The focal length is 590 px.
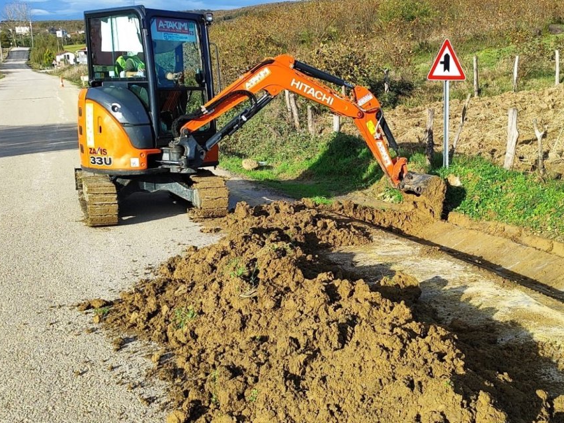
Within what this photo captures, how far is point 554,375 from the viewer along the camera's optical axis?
176 inches

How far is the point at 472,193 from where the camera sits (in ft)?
29.3

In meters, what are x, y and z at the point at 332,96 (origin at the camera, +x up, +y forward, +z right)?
(1.64, 8.36, 0.72)

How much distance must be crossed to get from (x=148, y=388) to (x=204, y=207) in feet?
14.8

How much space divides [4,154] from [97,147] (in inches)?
356

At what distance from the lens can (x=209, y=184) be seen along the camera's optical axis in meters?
8.77

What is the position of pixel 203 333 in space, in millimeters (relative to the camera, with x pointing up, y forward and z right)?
(-1056, 5113, -680)

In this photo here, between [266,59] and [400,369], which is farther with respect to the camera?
[266,59]

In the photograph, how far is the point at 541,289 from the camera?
6.52 metres

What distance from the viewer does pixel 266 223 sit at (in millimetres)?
8292

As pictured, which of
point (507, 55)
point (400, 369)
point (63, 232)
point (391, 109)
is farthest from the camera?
point (507, 55)

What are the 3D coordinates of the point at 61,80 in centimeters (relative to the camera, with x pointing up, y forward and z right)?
(956, 4328, -1601)

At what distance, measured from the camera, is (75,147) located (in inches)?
673

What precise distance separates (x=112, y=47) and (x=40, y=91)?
107 feet

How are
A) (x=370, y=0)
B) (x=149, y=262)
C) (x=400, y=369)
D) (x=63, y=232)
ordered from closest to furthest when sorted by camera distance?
(x=400, y=369), (x=149, y=262), (x=63, y=232), (x=370, y=0)

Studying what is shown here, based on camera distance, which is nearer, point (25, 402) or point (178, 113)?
point (25, 402)

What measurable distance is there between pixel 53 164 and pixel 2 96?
2464cm

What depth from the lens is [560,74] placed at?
72.4 feet

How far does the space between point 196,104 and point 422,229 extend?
4006mm

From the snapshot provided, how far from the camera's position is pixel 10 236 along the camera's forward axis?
855 centimetres

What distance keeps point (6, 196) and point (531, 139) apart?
10.5 m

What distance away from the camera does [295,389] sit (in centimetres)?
404

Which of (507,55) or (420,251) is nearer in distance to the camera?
(420,251)
